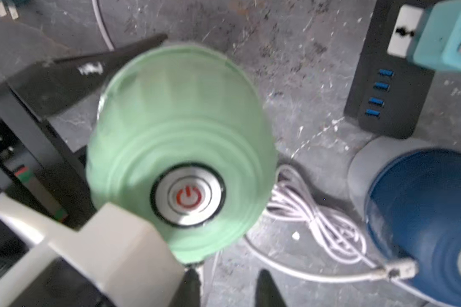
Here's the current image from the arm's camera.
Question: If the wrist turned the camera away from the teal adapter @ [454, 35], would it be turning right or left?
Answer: left

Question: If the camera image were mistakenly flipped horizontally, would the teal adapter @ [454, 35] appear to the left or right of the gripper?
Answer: left

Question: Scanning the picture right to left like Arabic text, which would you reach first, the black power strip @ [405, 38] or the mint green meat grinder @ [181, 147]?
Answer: the black power strip

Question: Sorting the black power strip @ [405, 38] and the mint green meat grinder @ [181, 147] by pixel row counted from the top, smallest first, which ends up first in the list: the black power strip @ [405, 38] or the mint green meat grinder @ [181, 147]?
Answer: the black power strip

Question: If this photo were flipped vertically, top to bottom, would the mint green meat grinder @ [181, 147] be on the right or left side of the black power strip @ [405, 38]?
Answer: left

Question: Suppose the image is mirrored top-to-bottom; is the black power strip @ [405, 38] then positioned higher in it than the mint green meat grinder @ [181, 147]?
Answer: no

